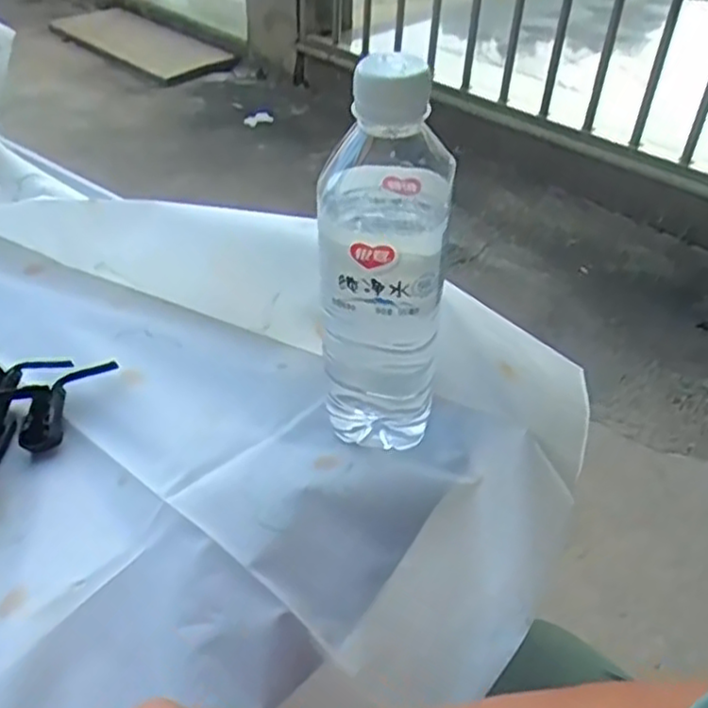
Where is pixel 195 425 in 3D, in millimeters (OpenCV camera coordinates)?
(-93, 42, 427)

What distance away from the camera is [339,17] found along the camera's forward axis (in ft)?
7.33

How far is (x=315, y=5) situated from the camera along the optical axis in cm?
220.6

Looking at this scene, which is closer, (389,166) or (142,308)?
(389,166)

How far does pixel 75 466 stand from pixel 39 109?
73.90 inches

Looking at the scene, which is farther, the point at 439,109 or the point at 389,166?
the point at 439,109

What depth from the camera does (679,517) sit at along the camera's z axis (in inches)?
40.56

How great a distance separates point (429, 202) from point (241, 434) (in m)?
0.17

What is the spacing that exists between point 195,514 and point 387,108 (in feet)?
0.71

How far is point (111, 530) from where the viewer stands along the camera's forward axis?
37.5cm

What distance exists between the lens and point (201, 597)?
13.48 inches

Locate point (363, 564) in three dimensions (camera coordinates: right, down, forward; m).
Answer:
(0.005, 0.105, 0.364)

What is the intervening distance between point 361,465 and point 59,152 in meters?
1.85

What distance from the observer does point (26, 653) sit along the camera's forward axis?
328 mm

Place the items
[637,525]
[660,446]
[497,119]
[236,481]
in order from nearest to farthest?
[236,481] < [637,525] < [660,446] < [497,119]

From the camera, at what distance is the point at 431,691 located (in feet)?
1.08

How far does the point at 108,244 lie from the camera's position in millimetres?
519

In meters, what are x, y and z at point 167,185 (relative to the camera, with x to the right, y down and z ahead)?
(-0.497, -0.449, 1.939)

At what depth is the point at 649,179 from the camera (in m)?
1.71

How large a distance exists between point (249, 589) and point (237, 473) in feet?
0.24

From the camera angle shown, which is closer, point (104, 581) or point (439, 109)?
point (104, 581)

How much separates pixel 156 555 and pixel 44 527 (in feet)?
0.22

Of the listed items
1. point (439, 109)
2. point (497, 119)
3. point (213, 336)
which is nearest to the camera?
point (213, 336)
